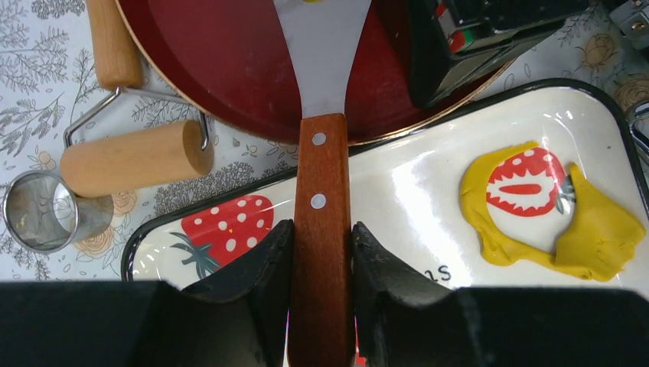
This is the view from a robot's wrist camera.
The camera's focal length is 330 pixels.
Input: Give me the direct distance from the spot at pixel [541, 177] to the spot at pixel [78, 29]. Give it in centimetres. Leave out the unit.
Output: 35.5
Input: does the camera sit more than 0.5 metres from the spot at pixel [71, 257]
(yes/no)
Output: no
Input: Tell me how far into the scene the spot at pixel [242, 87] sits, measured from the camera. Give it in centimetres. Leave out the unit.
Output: 23.5
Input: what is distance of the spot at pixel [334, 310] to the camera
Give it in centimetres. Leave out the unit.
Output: 11.1
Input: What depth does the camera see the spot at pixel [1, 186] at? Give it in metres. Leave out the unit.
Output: 0.273
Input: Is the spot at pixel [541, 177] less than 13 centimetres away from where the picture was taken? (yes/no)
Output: no
